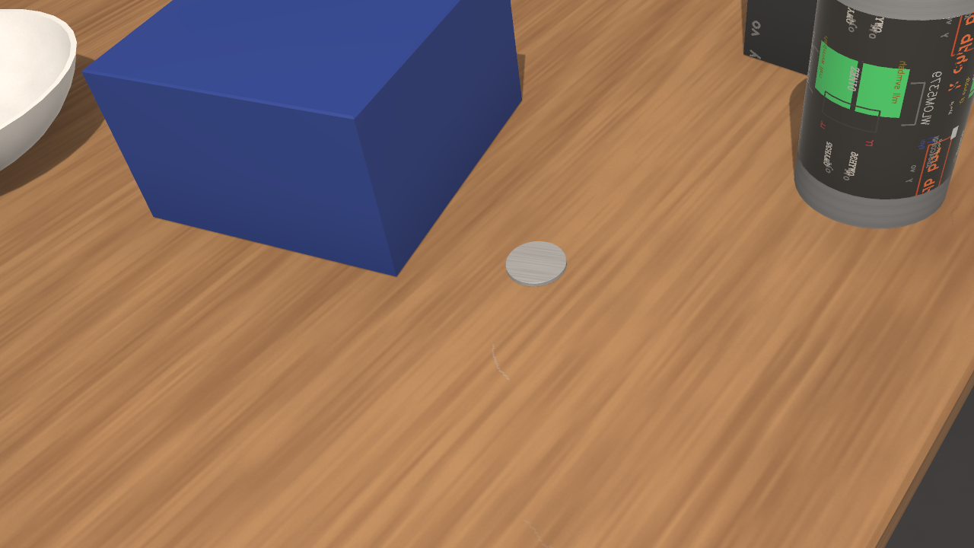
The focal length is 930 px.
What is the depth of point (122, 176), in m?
0.45
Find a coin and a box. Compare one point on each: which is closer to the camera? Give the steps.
Coin: at (536, 263), depth ≈ 36.8 cm
Box: at (310, 116), depth ≈ 33.0 cm
Compare the depths: 33.0 < 36.8
Closer: box
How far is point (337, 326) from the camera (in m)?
0.36
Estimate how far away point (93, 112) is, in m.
0.50
